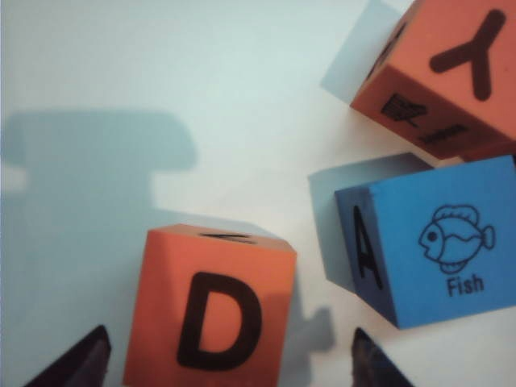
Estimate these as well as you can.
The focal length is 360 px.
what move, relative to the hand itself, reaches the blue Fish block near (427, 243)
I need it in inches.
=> 2.5 in right, 0.2 in up, 1.4 in forward
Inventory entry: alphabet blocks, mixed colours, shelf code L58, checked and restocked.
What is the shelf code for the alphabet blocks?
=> The shelf code is L58.
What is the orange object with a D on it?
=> It is a toy letter block.
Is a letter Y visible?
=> Yes, on an orange block.
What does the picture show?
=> Three toy blocks with letters or pictures on them, two orange and one blue, sit on a pale surface, with dark blurry gripper tips at the bottom edge.
